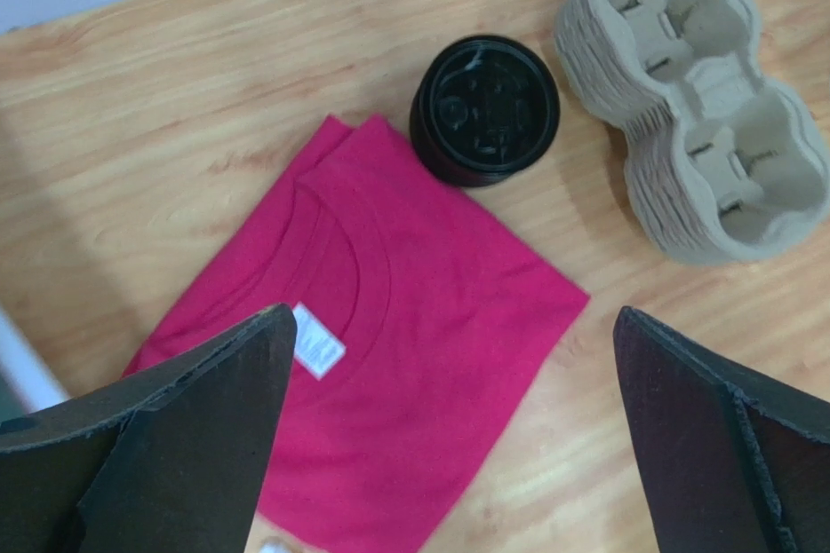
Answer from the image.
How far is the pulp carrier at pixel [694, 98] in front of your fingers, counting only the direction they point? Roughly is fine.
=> 9 in
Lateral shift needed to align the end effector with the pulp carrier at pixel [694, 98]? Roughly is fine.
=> right: 6 in
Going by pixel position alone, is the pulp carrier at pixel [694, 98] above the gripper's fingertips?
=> yes
